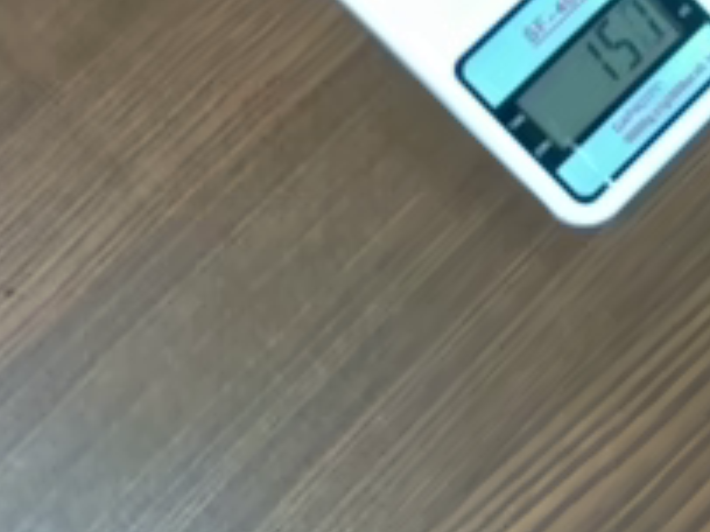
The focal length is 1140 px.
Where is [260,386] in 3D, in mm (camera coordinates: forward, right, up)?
(343, -25, -35)

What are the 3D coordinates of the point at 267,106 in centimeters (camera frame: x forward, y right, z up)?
(35.2, -2.4, 4.7)

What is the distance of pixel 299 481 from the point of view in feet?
1.111

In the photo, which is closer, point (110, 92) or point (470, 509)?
point (470, 509)

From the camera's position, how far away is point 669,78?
31.9 centimetres

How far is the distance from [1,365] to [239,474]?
0.074 m

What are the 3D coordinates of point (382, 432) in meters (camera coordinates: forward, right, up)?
(0.337, 0.009, -0.048)

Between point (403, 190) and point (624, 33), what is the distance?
8.0 centimetres

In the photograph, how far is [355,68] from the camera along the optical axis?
350 mm

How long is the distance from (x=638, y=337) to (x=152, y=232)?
0.145 meters

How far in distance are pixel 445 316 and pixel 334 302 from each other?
3.3 cm

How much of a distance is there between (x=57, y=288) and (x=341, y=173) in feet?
0.285

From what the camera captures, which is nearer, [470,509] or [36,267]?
[470,509]

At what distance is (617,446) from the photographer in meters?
0.327

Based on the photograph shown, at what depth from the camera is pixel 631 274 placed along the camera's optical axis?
0.332 m

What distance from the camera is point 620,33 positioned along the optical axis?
321 mm

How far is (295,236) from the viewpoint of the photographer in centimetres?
34.7

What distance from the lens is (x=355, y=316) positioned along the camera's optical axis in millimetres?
342

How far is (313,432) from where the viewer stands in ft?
1.114

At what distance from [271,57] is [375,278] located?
73 mm
